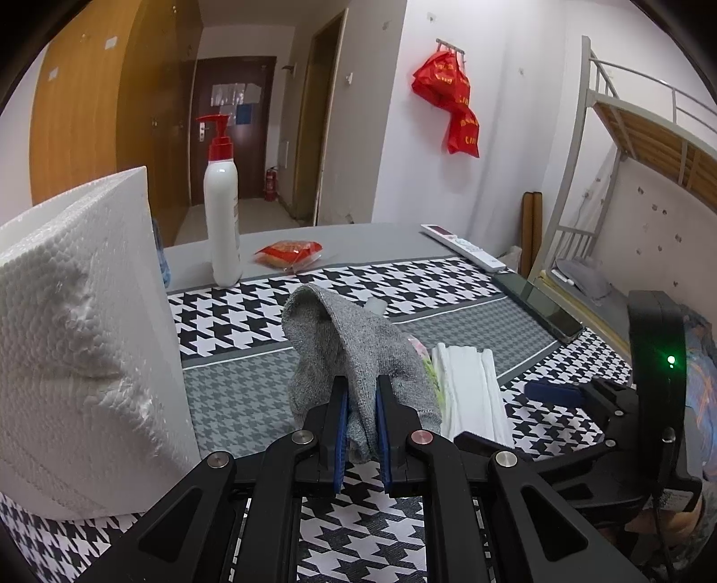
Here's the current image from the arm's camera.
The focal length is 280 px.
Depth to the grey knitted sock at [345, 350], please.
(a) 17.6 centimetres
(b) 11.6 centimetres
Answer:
b
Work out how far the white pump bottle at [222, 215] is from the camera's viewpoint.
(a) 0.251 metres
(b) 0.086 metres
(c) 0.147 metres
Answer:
a
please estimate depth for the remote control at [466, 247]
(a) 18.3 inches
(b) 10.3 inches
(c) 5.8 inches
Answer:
a
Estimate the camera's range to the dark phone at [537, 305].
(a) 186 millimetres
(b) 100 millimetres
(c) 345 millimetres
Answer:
c
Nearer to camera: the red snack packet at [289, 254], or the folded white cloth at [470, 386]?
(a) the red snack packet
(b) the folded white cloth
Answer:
b
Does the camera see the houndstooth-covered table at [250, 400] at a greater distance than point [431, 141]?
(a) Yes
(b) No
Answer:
b
